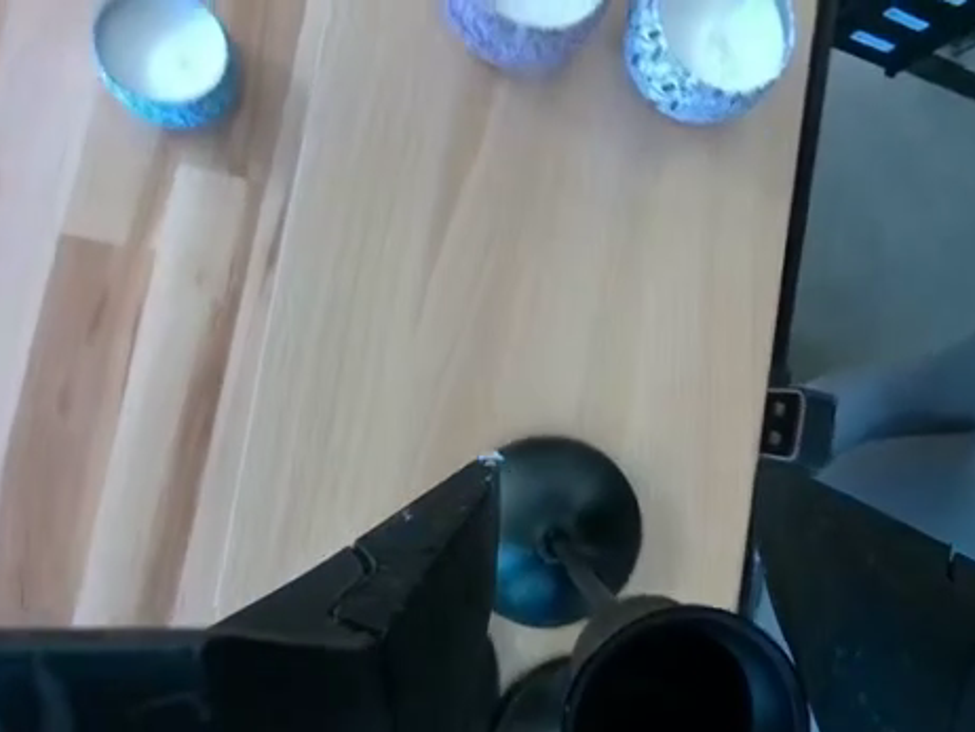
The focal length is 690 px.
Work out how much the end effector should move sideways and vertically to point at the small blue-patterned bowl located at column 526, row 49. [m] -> left by 0.024, up by 0.085
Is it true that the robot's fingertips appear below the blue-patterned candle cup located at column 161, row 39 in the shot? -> yes
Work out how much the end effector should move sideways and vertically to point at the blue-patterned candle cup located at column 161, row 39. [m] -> left by 0.210, up by 0.102
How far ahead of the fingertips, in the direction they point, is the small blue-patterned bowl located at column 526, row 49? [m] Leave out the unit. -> 0.169
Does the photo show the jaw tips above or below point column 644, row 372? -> below
